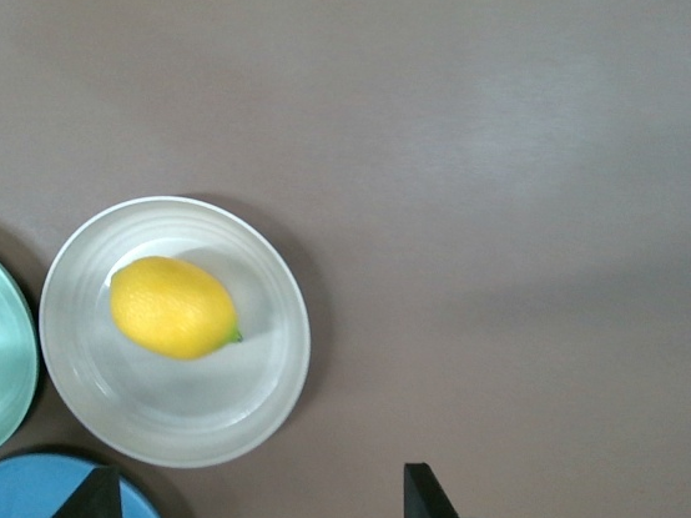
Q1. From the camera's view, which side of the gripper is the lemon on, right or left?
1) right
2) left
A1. 2

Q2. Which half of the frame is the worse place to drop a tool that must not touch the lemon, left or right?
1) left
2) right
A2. 1

